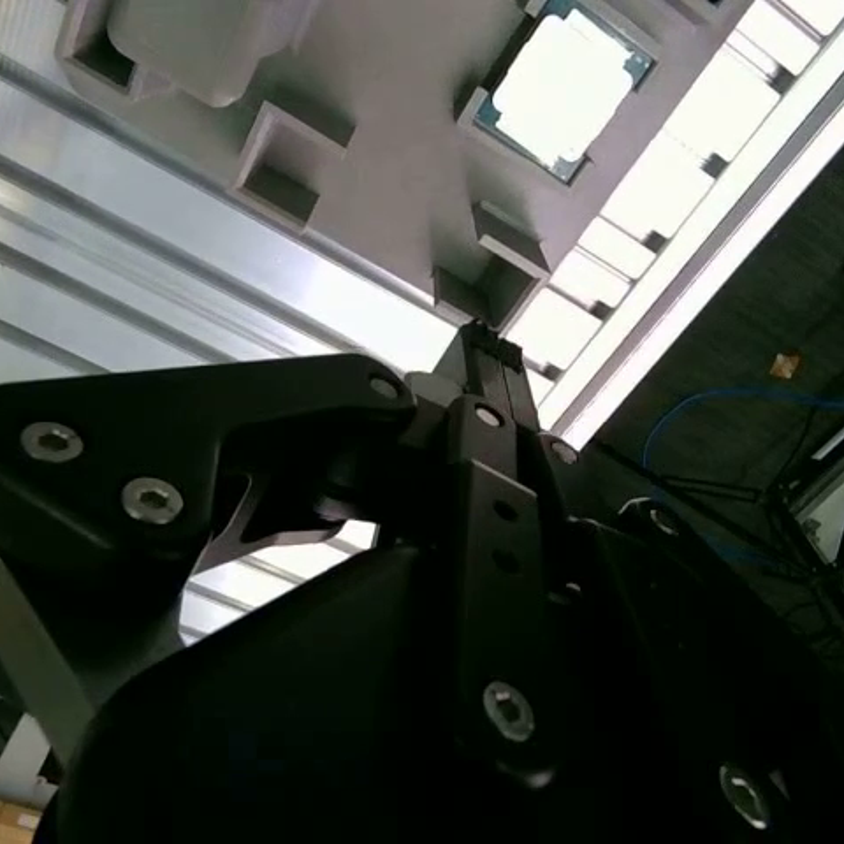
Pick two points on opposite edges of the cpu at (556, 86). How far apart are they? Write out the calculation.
Actual size ≈ 4.3 cm
Opposite edges: (515, 57), (607, 122)
Size in the image = √((607 - 515)² + (122 - 57)²) = 113 px
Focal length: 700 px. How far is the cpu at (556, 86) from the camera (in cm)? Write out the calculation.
Depth = focal length × actual size / size in the image = 700 × 4.3 / 113 = 26.6 cm
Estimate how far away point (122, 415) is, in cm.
8.6
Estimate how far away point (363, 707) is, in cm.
6.8
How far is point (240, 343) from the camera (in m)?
0.343
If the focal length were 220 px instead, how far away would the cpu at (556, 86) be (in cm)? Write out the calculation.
Depth = focal length × actual size / size in the image = 220 × 4.3 / 113 = 8.4 cm
